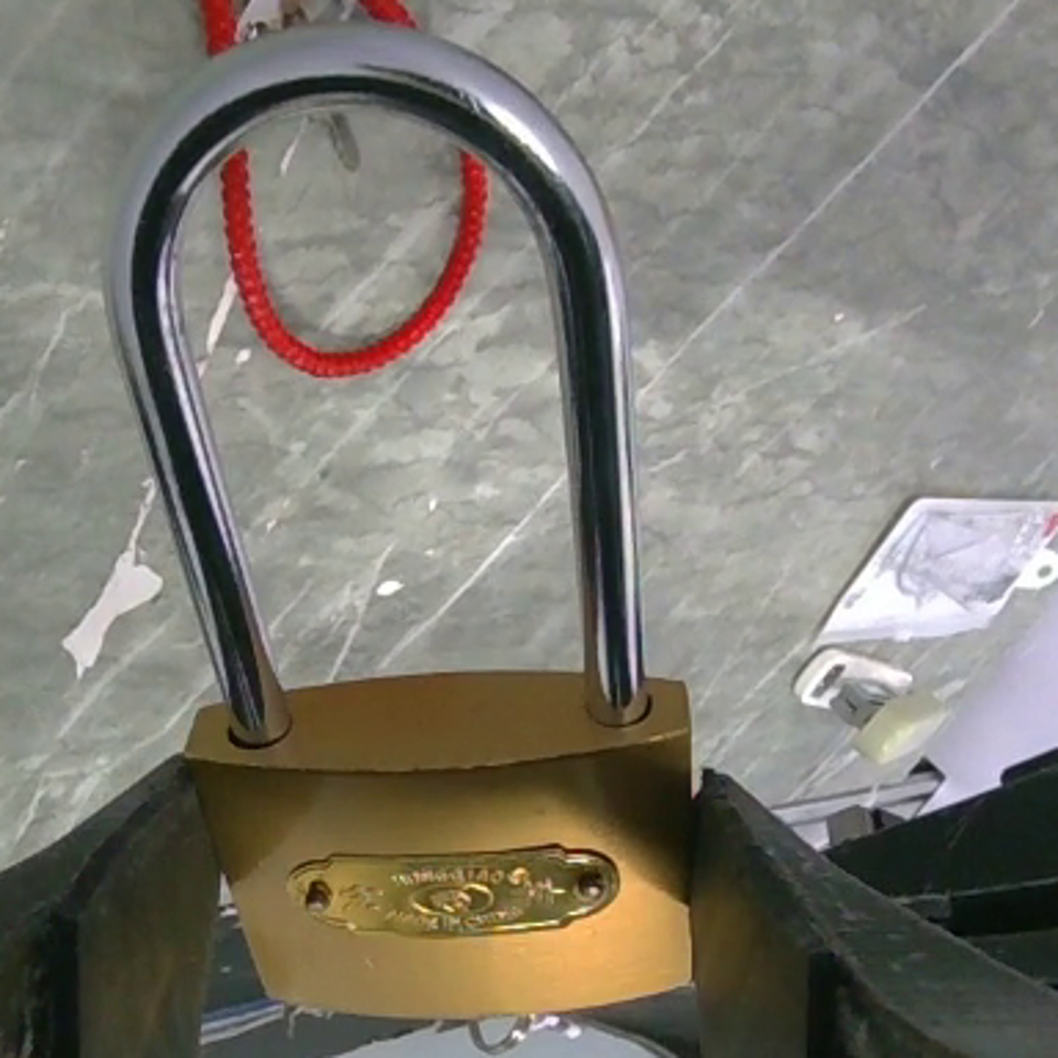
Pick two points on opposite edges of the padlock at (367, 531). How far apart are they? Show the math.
Real size ≈ 4.6 cm
Endpoints: (182, 562), (633, 487)
Size in the image = √((633 − 182)² + (562 − 487)²) = 457 px
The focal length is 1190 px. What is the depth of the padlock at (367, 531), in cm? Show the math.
Distance from the camera = focal length × real size / size in the image = 1190 × 4.6 / 457 = 12.0 cm
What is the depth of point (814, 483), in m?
0.448
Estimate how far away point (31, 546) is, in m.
0.263
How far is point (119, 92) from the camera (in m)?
0.210
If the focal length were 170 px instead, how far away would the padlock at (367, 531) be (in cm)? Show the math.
Distance from the camera = focal length × real size / size in the image = 170 × 4.6 / 457 = 1.7 cm
